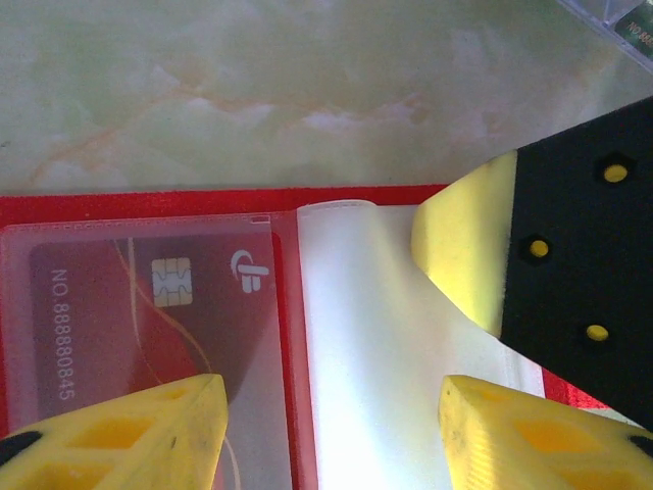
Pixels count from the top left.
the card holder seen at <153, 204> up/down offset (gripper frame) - 3.4cm up
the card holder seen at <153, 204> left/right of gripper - left
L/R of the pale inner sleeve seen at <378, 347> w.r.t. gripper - right
